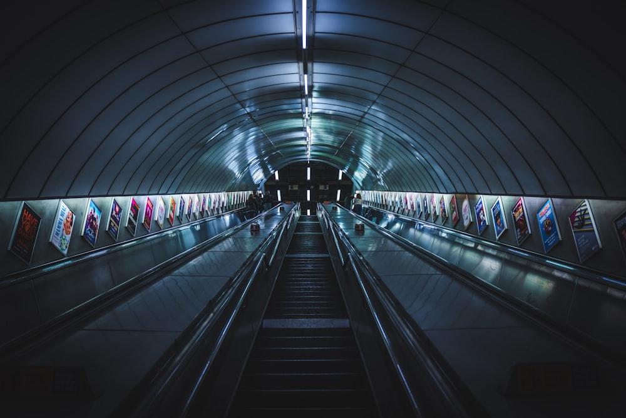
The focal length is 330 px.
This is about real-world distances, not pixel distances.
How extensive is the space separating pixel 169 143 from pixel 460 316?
12.6 meters

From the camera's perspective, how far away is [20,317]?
487 cm

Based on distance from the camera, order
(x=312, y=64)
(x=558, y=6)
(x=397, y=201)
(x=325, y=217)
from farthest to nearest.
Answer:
(x=397, y=201), (x=325, y=217), (x=312, y=64), (x=558, y=6)

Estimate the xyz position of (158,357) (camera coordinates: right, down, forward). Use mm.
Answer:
(-1312, 1262, 2787)

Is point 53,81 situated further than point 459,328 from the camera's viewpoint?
Yes

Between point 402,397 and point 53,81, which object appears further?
point 53,81

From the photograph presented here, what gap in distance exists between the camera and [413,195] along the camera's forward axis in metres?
23.7

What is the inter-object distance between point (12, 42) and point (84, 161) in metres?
4.74

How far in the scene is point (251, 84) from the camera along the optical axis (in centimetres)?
1166

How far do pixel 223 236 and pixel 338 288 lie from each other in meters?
4.60

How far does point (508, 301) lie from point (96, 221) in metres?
12.4

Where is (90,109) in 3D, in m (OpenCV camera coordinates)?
(-5.29, -2.37, 7.79)

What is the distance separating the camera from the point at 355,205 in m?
33.5

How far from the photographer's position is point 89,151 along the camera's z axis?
9.12 meters

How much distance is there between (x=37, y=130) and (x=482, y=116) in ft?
36.4

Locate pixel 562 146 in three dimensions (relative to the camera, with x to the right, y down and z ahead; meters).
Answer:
(5.71, -1.42, 7.51)

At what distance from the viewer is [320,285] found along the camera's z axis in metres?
8.23

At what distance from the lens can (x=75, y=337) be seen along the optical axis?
3.25 meters

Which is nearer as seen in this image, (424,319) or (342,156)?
(424,319)

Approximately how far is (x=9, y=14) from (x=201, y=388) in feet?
18.6

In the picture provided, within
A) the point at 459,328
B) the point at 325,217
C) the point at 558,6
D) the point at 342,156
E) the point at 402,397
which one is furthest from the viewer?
the point at 342,156

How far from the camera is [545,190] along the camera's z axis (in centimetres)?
916

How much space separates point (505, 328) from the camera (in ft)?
11.3
